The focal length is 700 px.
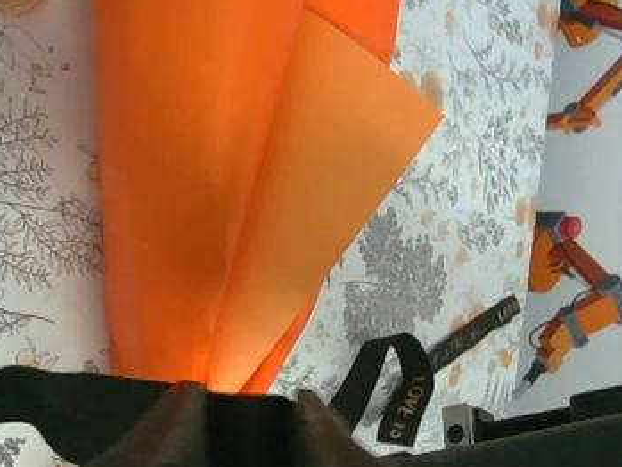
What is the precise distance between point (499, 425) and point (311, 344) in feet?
0.748

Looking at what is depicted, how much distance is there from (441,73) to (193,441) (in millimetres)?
495

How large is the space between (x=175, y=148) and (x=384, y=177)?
0.093 metres

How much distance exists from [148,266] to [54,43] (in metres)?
0.104

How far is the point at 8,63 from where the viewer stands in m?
0.273

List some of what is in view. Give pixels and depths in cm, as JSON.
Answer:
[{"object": "orange paper", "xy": [211, 111], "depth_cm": 25.0}]

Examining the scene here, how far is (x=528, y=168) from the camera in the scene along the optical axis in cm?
74.1

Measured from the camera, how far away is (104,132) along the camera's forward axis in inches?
10.75

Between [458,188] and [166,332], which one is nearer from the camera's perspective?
[166,332]

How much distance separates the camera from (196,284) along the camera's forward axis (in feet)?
0.867

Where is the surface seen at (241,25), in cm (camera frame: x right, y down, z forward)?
(-2.5, -7.2, 25.0)

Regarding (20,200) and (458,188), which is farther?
(458,188)

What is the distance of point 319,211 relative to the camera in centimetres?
29.5

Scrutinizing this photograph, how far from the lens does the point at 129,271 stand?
0.272 meters

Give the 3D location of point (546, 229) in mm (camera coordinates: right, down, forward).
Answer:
(267, -3, 832)

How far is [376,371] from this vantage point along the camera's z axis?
1.602 ft

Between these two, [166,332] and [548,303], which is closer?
[166,332]

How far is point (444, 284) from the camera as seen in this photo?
598 millimetres
